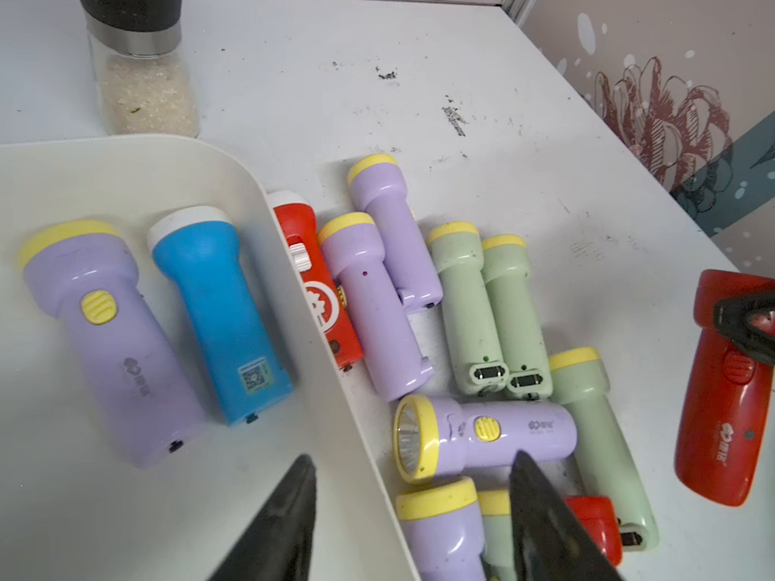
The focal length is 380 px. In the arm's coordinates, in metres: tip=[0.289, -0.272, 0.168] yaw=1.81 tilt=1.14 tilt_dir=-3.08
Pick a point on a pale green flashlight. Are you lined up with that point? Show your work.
Pale green flashlight: at (479, 365)
Spot straight below the gripper: (310, 515)
Offset right in the image ≈ 0.093 m
Offset up in the image ≈ 0.078 m
Image right, in the arm's axes = (cos(yaw), sin(yaw)) = (cos(1.81), sin(1.81)) = (-0.237, 0.972)
Image up, in the arm's axes = (-sin(yaw), cos(yaw)) = (-0.972, -0.237)
Move = offset right * image right + offset up * image up = 0.093 * (-0.237, 0.972) + 0.078 * (-0.972, -0.237) = (-0.098, 0.072) m
Goal = tip + move = (0.289, -0.272) + (-0.098, 0.072) = (0.191, -0.200) m
Distance to move = sqrt((-0.098)^2 + 0.072^2) = 0.122 m
Lined up (within 0.02 m)? 0.122 >= 0.02, so no
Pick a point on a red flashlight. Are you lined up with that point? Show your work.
Red flashlight: at (293, 211)
Spot straight below the gripper: (310, 515)
Offset right in the image ≈ -0.042 m
Offset up in the image ≈ 0.155 m
Image right, in the arm's axes = (cos(yaw), sin(yaw)) = (cos(1.81), sin(1.81)) = (-0.237, 0.972)
Image up, in the arm's axes = (-sin(yaw), cos(yaw)) = (-0.972, -0.237)
Move = offset right * image right + offset up * image up = -0.042 * (-0.237, 0.972) + 0.155 * (-0.972, -0.237) = (-0.141, -0.078) m
Goal = tip + move = (0.289, -0.272) + (-0.141, -0.078) = (0.148, -0.350) m
Distance to move = sqrt((-0.141)^2 + (-0.078)^2) = 0.161 m
Lined up (within 0.02 m)? 0.161 >= 0.02, so no
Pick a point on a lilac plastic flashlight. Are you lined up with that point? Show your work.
Lilac plastic flashlight: at (376, 183)
Spot straight below the gripper: (310, 515)
Offset right in the image ≈ 0.014 m
Offset up in the image ≈ 0.205 m
Image right, in the arm's axes = (cos(yaw), sin(yaw)) = (cos(1.81), sin(1.81)) = (-0.237, 0.972)
Image up, in the arm's axes = (-sin(yaw), cos(yaw)) = (-0.972, -0.237)
Move = offset right * image right + offset up * image up = 0.014 * (-0.237, 0.972) + 0.205 * (-0.972, -0.237) = (-0.203, -0.035) m
Goal = tip + move = (0.289, -0.272) + (-0.203, -0.035) = (0.086, -0.307) m
Distance to move = sqrt((-0.203)^2 + (-0.035)^2) = 0.206 m
Lined up (within 0.02 m)? 0.206 >= 0.02, so no
